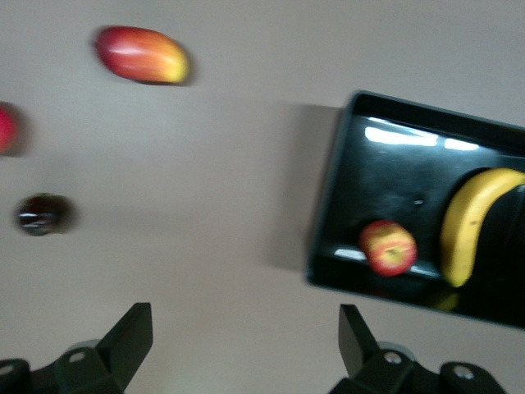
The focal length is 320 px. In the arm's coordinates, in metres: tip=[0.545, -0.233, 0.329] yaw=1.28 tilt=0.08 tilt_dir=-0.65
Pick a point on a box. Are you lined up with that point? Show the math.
Box: at (394, 176)
Spot straight below the gripper: (264, 207)
Gap right in the image ≈ 0.194 m
Gap up in the image ≈ 0.042 m
Image right, in the arm's axes = (cos(yaw), sin(yaw)) = (cos(1.28), sin(1.28)) = (0.287, 0.958)
Image up, in the arm's axes = (-sin(yaw), cos(yaw)) = (-0.958, 0.287)
Move = gap right × image right + gap up × image up = 0.194 × (0.287, 0.958) + 0.042 × (-0.958, 0.287) = (0.015, 0.198) m
New position = tip + move = (0.545, -0.233) + (0.015, 0.198) = (0.560, -0.035) m
Distance to move = √(0.015² + 0.198²) = 0.199 m
Lined up (within 0.02 m)? 0.199 ≥ 0.02, so no
